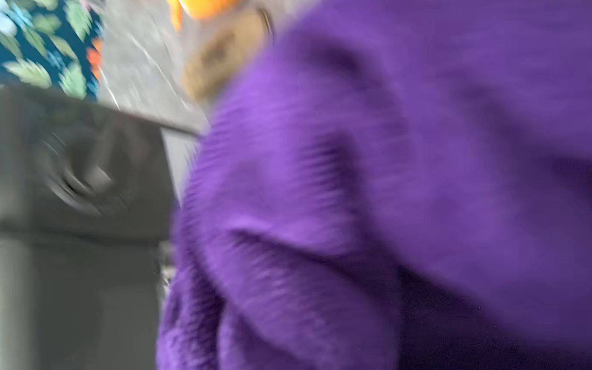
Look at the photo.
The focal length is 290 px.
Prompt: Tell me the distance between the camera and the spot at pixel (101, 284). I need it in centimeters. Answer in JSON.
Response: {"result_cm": 16.8}

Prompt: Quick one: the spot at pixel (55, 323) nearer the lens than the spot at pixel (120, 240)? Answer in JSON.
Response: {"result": true}

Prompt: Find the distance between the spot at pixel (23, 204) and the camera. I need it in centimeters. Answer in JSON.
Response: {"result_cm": 15.2}

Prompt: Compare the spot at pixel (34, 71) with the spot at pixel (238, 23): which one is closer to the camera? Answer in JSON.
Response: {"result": "spot at pixel (238, 23)"}

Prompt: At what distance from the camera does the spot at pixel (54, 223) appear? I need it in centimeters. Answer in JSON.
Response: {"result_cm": 15.9}

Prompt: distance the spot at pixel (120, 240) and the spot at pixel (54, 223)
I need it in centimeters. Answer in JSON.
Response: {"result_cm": 3.7}

